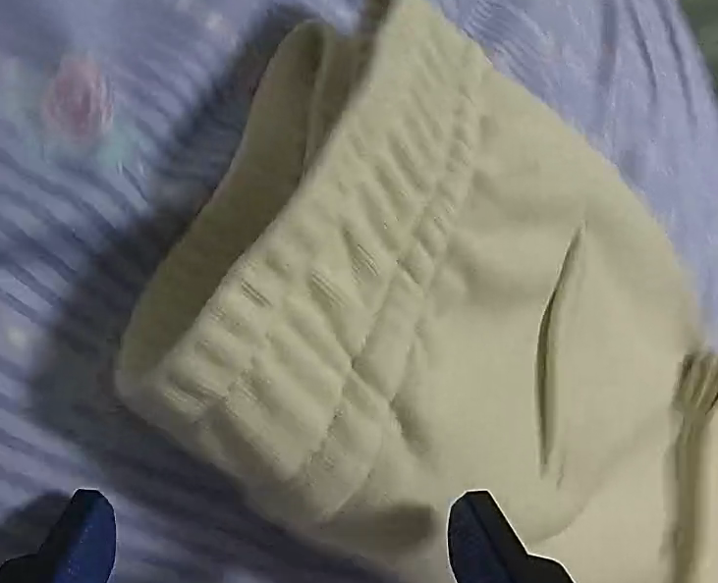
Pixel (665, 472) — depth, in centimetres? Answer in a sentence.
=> Measured from the camera, pixel (665, 472) is 33.3 centimetres away.
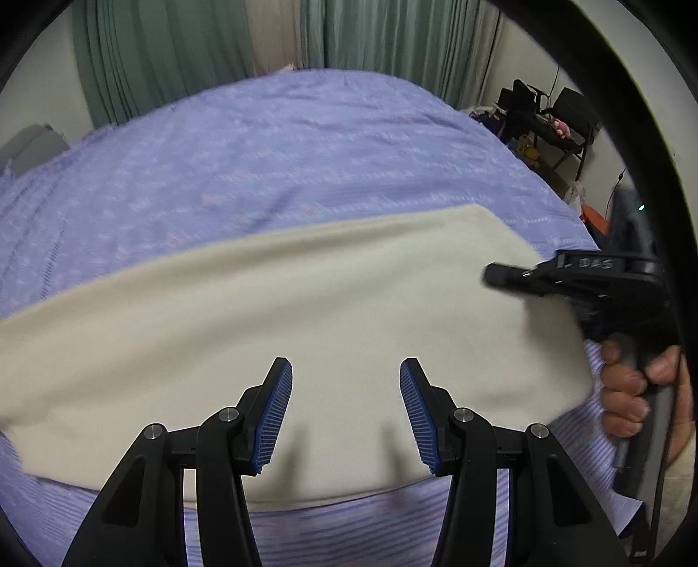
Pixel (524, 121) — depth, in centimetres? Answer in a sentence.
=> Measured from the camera, pixel (524, 121) is 125.7 centimetres away.
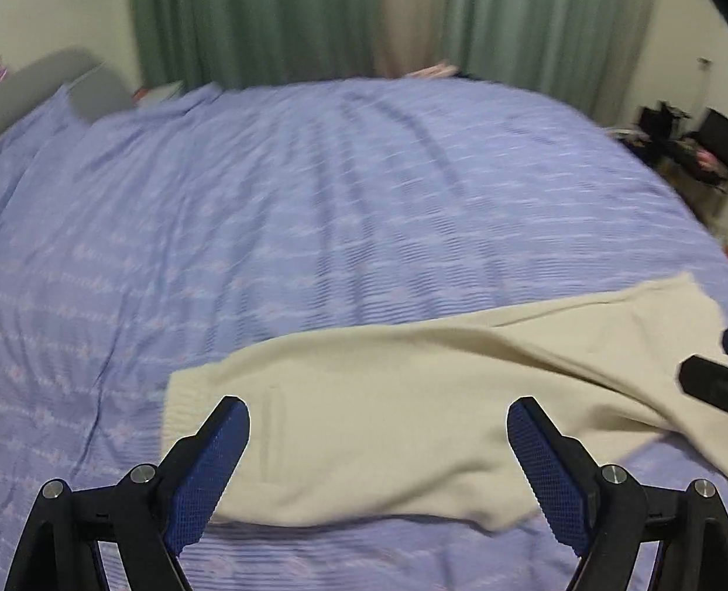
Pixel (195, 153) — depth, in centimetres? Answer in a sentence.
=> Measured from the camera, pixel (195, 153) is 72.9 centimetres away.
